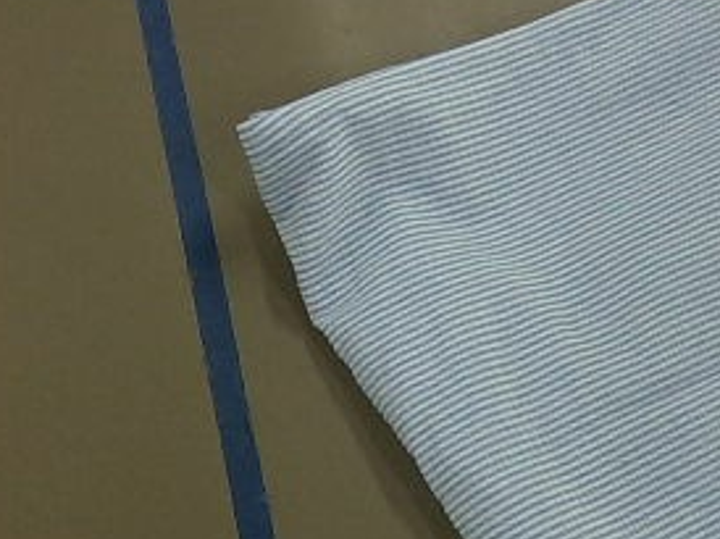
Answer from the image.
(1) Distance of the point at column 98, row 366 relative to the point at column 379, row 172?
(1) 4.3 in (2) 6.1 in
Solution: 1
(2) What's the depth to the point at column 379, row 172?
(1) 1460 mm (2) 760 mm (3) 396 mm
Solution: 3
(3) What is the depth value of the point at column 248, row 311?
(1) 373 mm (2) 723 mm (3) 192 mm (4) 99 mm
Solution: 1
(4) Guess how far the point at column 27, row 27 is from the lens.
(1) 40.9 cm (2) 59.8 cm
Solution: 1
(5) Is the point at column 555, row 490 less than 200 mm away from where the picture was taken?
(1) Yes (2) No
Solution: 2
